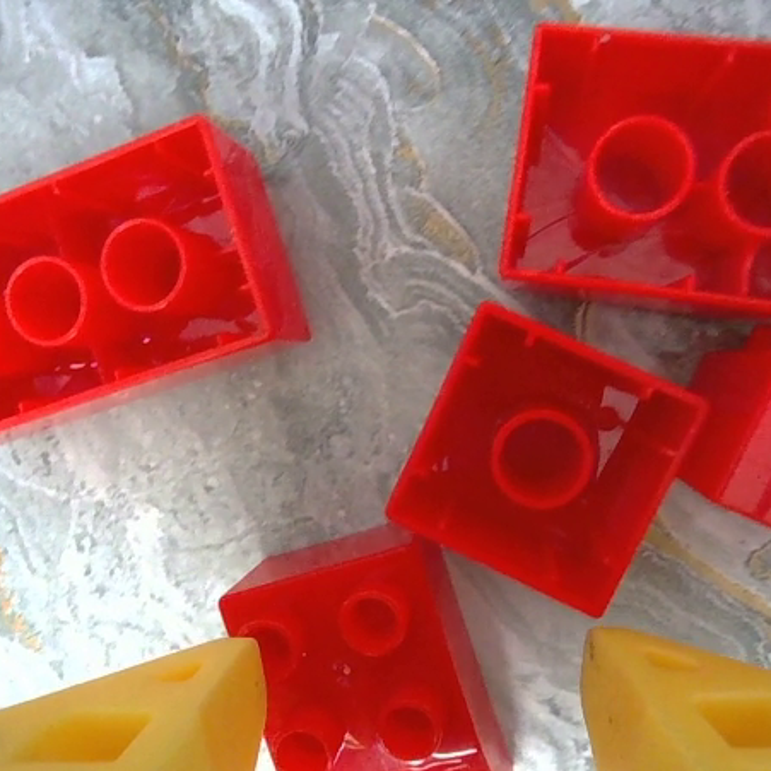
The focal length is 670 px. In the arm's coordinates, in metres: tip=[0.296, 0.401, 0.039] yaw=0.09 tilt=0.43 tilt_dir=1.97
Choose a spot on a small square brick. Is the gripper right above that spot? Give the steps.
Small square brick: at (370, 693)
Going straight down, the gripper lands at: (424, 656)
Offset right in the image ≈ -0.008 m
Offset up in the image ≈ -0.006 m
Image right, in the arm's axes = (cos(yaw), sin(yaw)) = (cos(0.09), sin(0.09)) = (0.996, 0.090)
Image up, in the arm's axes = (-sin(yaw), cos(yaw)) = (-0.090, 0.996)
Move = offset right · image right + offset up · image up = -0.008 · (0.996, 0.090) + (-0.006) · (-0.090, 0.996) = (-0.007, -0.007) m
New position = tip + move = (0.296, 0.401) + (-0.007, -0.007) = (0.289, 0.394) m
Distance to move = √((-0.007)² + (-0.007)²) = 0.010 m
Lined up (within 0.02 m)? 0.010 < 0.02, so yes
